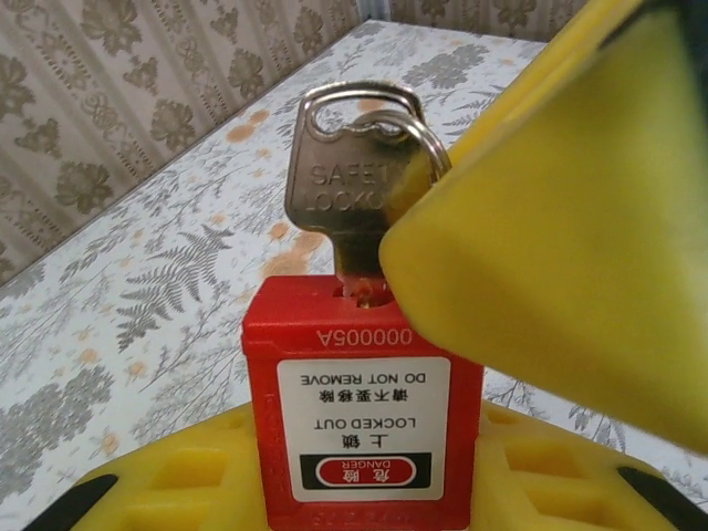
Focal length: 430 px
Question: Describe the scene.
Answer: A red safety padlock with a white warning label sits upside down between yellow gripper parts, with a metal key in its top and a ring through the key. Behind it is a pale surface with a grey and orange plant pattern. Beige patterned material with darker floral motifs fills the upper left background.

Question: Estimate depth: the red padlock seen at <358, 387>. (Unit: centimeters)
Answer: 6.8

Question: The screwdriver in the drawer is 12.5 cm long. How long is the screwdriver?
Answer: 12.5 cm

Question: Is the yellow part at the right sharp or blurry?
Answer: Blurry

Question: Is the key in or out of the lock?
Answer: Inserted in the lock

